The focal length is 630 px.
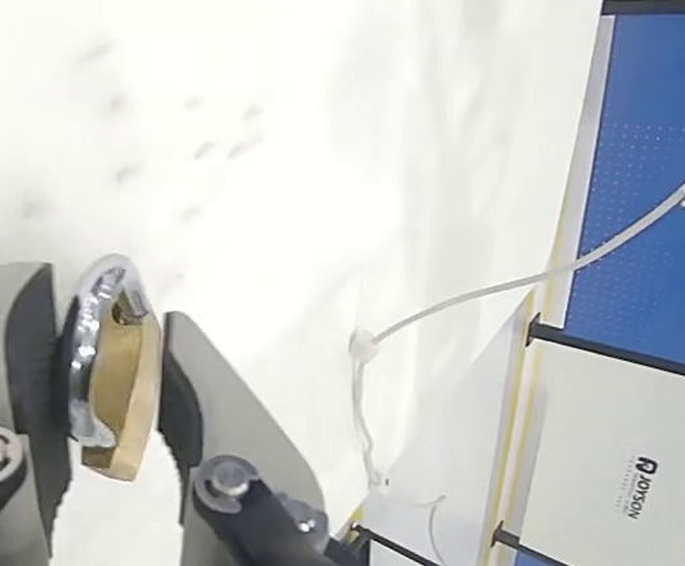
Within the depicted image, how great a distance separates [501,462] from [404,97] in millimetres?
3871

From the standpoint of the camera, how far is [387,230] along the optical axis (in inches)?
12.53

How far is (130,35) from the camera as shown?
0.149 metres

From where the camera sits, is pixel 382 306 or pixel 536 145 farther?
pixel 536 145

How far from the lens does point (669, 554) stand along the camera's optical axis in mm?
3796

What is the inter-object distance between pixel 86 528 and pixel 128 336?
106mm

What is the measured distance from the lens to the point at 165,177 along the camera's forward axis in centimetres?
17.2

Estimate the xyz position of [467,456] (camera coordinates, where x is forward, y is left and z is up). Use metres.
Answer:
(3.346, -0.597, -0.857)

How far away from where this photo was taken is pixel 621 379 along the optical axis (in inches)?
140.78

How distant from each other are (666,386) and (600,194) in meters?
0.966

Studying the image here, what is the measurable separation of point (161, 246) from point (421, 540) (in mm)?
3163

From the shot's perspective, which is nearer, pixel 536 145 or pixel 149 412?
pixel 149 412

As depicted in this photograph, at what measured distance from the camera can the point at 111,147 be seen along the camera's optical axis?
0.152 meters

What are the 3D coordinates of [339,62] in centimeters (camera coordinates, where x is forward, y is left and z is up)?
(23.9, 0.2, 7.8)

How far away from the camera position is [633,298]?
132.76 inches

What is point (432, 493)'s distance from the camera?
3.022m

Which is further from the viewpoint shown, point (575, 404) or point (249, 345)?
point (575, 404)

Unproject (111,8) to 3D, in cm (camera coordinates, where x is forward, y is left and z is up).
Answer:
(14.2, 5.2, 6.5)

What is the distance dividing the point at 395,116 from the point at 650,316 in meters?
3.354

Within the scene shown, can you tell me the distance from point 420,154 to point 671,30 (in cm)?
294.8

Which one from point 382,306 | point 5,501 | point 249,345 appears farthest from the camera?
point 382,306

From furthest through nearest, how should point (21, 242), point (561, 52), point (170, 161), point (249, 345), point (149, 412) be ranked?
point (561, 52) → point (249, 345) → point (170, 161) → point (21, 242) → point (149, 412)

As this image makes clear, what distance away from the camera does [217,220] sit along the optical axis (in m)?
0.198
